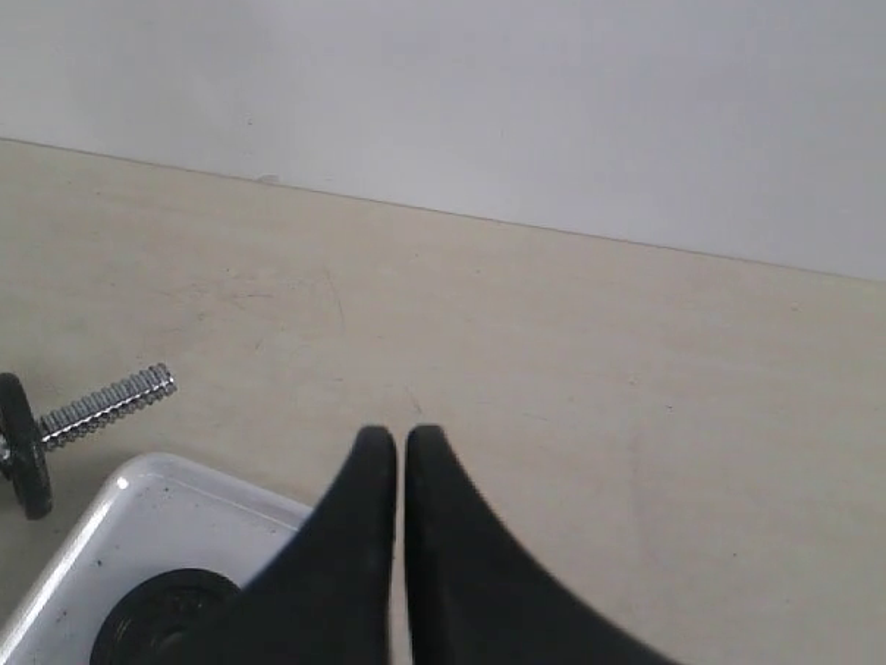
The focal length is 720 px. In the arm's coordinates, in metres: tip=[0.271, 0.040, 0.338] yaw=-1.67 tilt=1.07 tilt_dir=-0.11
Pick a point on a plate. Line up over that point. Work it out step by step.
Plate: pixel (167, 614)
Going straight down, the gripper lands: below the picture
Offset right in the picture ≈ -0.128 m
Offset up in the picture ≈ 0.077 m
Picture right, in the arm's axes = (cos(yaw), sin(yaw)) = (cos(-1.67), sin(-1.67)) = (-0.099, -0.995)
Picture up, in the arm's axes = (-sin(yaw), cos(yaw)) = (0.995, -0.099)
Move = offset right × picture right + offset up × picture up = -0.128 × (-0.099, -0.995) + 0.077 × (0.995, -0.099) = (0.089, 0.120) m
Goal = tip + move = (0.271, 0.040) + (0.089, 0.120) = (0.360, 0.160) m
Distance to move = √(0.089² + 0.120²) = 0.149 m
Lined up to begin with (within 0.02 m)? 0.149 ≥ 0.02, so no
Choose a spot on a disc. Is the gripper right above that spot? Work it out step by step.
Disc: pixel (18, 464)
Going straight down, the gripper lands: below the picture
Offset right in the picture ≈ -0.202 m
Offset up in the picture ≈ 0.128 m
Picture right, in the arm's axes = (cos(yaw), sin(yaw)) = (cos(-1.67), sin(-1.67)) = (-0.099, -0.995)
Picture up, in the arm's axes = (-sin(yaw), cos(yaw)) = (0.995, -0.099)
Move = offset right × picture right + offset up × picture up = -0.202 × (-0.099, -0.995) + 0.128 × (0.995, -0.099) = (0.147, 0.188) m
Goal = tip + move = (0.271, 0.040) + (0.147, 0.188) = (0.418, 0.228) m
Distance to move = √(0.147² + 0.188²) = 0.239 m
Lined up (within 0.02 m)? 0.239 ≥ 0.02, so no
